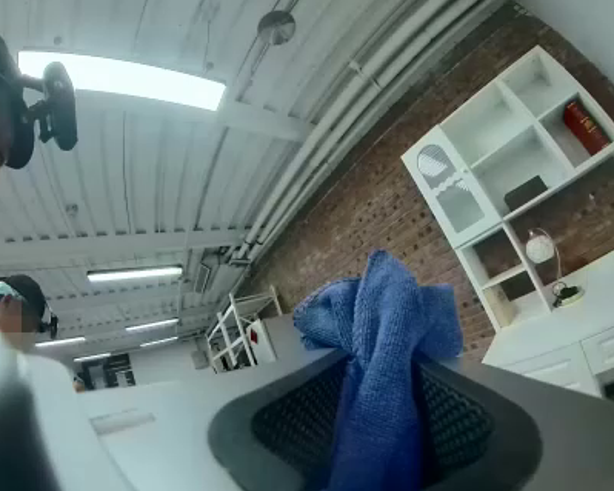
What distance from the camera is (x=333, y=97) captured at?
1.905 metres

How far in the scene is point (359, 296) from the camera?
0.370ft

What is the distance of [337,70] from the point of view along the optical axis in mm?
1643

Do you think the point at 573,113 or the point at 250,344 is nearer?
the point at 573,113

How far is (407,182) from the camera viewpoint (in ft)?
5.309

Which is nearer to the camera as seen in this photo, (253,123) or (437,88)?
(437,88)

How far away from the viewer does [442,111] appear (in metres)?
1.313

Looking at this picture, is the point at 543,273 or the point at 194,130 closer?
the point at 543,273

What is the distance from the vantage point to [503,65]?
0.898m

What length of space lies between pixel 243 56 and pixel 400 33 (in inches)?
42.38

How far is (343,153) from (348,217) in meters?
0.633

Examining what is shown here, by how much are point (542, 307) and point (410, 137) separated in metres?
1.479

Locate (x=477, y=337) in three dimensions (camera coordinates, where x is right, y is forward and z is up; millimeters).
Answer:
(1122, 1228, -659)

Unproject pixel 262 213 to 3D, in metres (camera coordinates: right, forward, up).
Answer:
(-0.498, 2.644, 0.354)

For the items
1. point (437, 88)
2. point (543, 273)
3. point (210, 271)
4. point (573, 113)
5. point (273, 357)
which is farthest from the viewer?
point (210, 271)

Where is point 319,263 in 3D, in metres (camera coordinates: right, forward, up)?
(0.133, 2.617, -0.206)

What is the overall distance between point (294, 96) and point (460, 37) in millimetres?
1408

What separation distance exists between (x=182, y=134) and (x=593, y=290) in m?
2.960

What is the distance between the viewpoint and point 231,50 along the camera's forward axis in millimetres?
1361

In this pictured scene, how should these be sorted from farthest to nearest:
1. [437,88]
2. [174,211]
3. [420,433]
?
[174,211] > [437,88] > [420,433]

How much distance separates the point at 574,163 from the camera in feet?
2.034

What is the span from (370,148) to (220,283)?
12.280ft

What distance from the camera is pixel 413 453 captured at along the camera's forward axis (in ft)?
0.267
